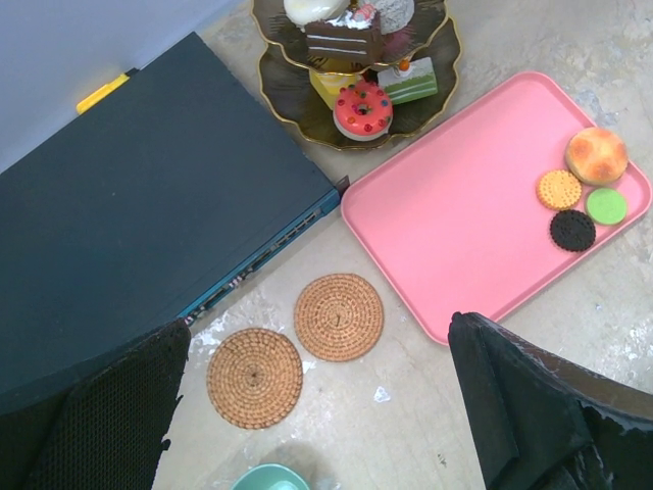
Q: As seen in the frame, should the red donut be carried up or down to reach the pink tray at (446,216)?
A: down
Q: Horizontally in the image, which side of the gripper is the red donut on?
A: right
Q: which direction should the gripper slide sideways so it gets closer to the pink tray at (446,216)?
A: right
